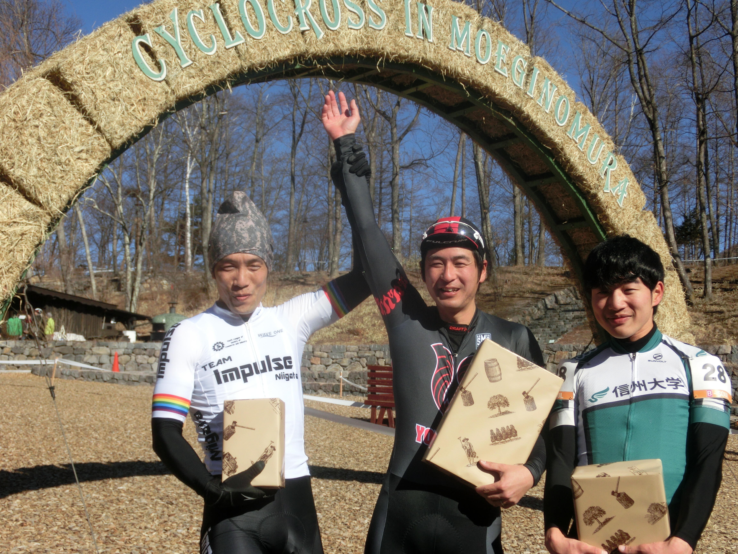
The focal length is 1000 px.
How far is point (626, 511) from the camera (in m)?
2.307
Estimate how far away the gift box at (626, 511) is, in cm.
237.3
